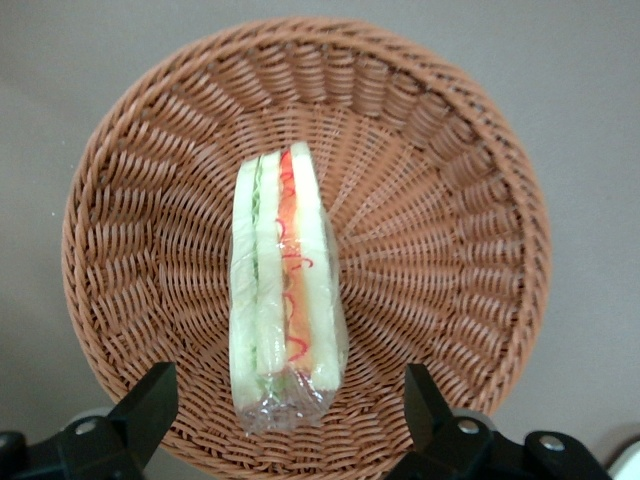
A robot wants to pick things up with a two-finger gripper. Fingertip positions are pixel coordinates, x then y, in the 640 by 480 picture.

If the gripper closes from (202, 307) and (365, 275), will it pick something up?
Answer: Yes

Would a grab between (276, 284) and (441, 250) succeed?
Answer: No

